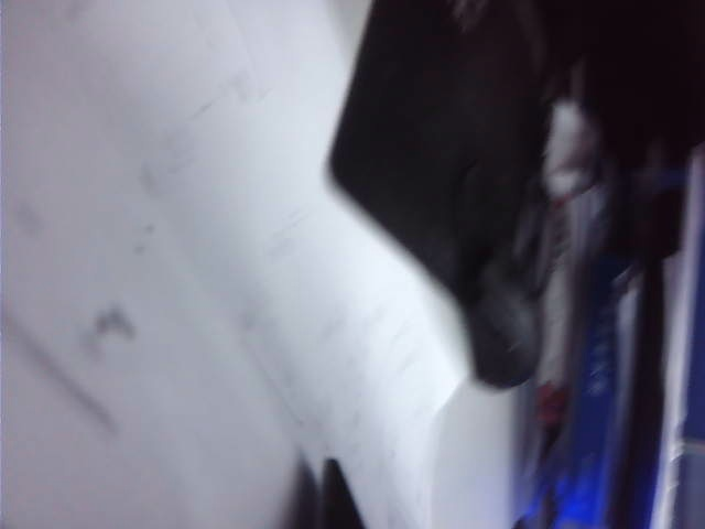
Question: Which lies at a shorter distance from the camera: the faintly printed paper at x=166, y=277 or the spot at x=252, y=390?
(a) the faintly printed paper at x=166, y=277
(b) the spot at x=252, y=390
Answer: a

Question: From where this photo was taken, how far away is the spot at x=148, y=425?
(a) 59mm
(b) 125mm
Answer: b

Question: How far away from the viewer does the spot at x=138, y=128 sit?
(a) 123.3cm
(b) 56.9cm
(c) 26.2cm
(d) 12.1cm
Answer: d

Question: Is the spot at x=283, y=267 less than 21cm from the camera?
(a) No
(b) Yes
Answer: b

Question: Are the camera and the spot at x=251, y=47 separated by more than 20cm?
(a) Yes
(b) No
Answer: b

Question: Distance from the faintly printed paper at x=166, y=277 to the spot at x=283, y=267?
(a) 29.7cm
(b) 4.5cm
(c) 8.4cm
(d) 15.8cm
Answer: b

